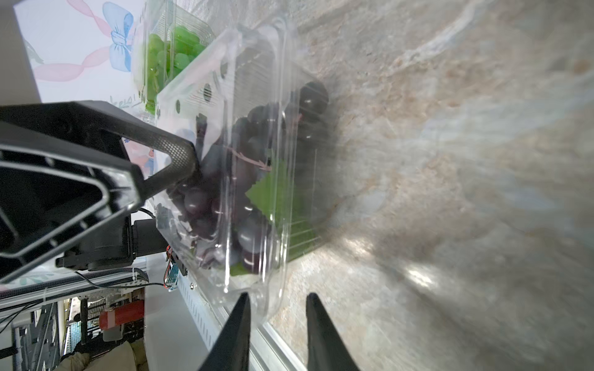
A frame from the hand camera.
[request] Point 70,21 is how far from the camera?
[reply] 49.7 cm
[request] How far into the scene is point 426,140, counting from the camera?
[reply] 12.0 cm
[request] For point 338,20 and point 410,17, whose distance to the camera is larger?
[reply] point 338,20
